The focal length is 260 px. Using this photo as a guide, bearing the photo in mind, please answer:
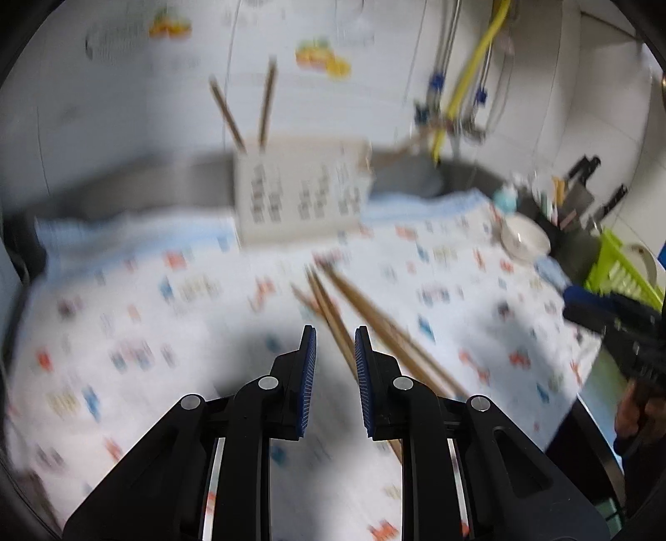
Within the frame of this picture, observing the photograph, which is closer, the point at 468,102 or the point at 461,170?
the point at 468,102

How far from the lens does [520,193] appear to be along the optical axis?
1.639 ft

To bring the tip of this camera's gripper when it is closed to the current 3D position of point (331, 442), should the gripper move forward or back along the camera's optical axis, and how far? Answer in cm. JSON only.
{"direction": "forward", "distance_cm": 4.5}

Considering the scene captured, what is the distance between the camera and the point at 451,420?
0.205ft

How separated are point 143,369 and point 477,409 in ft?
0.863

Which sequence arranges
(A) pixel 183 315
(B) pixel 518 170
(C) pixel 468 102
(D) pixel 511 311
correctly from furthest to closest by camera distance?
1. (B) pixel 518 170
2. (C) pixel 468 102
3. (D) pixel 511 311
4. (A) pixel 183 315

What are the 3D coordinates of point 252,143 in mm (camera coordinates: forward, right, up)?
(286, -106, 160)

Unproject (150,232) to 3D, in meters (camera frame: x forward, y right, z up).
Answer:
(0.302, -0.270, 0.053)

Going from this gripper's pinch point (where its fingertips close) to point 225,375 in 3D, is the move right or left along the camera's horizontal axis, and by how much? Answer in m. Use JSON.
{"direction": "left", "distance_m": 0.099}

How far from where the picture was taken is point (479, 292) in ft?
1.163

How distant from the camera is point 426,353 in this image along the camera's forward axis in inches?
10.12

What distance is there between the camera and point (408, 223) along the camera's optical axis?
1.557 ft

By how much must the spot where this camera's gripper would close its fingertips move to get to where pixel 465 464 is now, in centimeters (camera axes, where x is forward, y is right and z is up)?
(-8.6, 3.3, -1.4)

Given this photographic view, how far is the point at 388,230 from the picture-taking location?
1.448 feet

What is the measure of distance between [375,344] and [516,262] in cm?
40.5

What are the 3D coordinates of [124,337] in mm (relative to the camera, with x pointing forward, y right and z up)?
(197, -225, -73)

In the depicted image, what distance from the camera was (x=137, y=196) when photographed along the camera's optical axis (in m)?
0.284

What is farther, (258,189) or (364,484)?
(258,189)

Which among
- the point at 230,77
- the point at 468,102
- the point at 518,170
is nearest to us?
the point at 230,77

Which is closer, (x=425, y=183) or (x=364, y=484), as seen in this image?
(x=364, y=484)

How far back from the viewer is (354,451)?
172mm

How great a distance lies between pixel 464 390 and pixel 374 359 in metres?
0.204

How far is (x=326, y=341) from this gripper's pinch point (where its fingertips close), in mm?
129

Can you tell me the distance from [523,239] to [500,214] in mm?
83

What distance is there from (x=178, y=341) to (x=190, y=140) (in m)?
0.282

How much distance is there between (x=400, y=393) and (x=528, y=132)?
0.717 m

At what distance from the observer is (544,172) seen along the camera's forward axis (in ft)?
1.447
